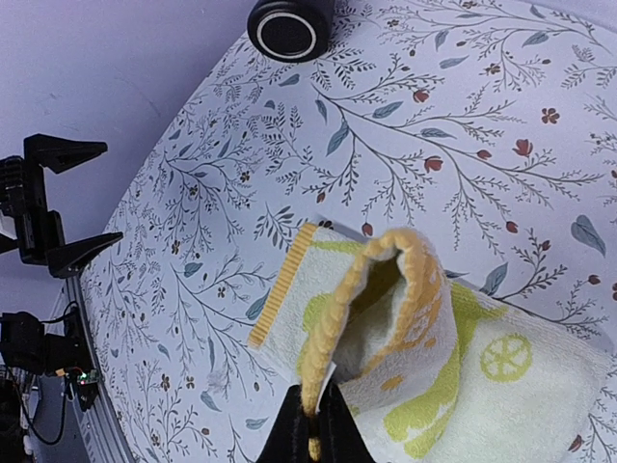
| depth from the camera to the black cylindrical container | 0.32m |
